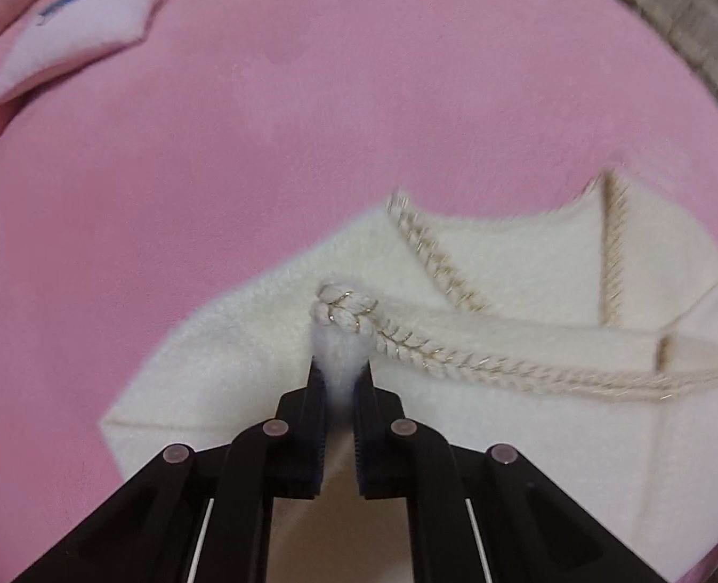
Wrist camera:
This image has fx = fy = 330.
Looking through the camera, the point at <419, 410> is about 177 millimeters away.
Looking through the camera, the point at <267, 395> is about 175 millimeters away.
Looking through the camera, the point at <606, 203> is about 220 millimeters away.
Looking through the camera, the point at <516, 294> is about 203 millimeters away.
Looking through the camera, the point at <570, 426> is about 171 millimeters away.
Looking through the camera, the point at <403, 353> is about 185 millimeters away.
